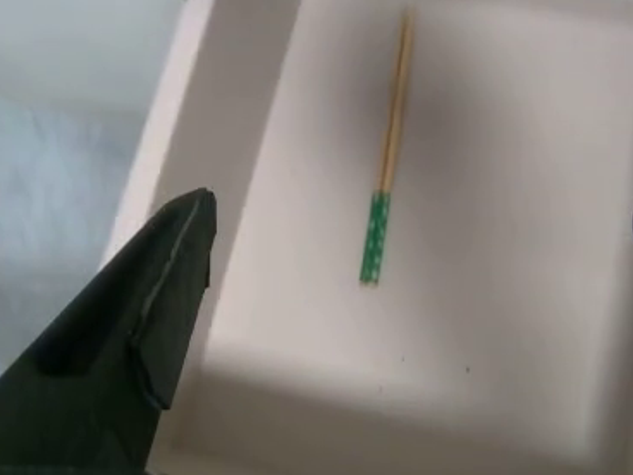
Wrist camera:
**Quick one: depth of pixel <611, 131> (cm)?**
40.2 cm

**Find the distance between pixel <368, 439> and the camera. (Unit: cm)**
42.3 cm

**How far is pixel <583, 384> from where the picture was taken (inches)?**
15.3 in

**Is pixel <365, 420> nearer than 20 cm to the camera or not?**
No

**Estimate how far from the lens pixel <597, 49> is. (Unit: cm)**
41.2 cm

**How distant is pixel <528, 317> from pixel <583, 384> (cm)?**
6.1 cm

